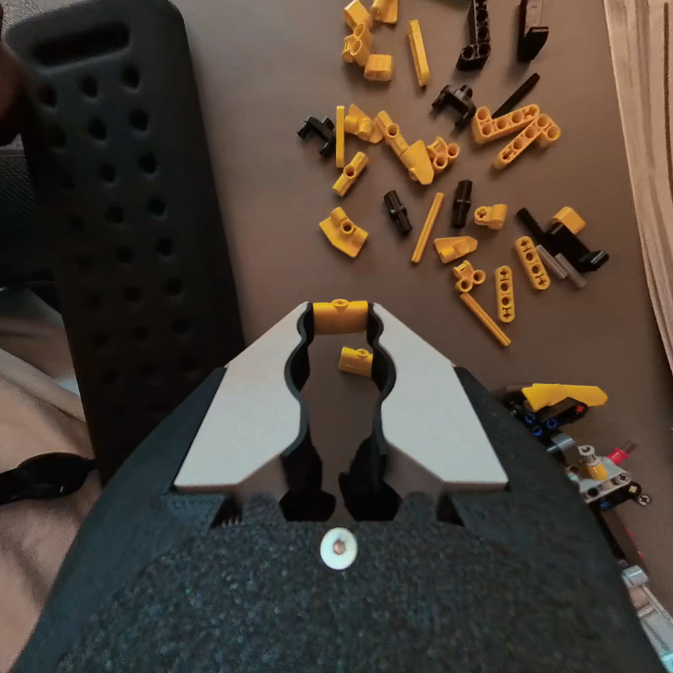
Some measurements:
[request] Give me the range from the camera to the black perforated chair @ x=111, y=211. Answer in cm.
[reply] 16.9
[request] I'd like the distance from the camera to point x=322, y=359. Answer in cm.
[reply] 18.7
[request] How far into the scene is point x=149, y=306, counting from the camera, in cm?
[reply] 17.1
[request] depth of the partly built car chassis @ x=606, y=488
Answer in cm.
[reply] 15.2
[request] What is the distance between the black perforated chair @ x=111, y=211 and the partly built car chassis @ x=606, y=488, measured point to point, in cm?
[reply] 29.9
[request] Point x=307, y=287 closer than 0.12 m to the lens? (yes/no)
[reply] No.
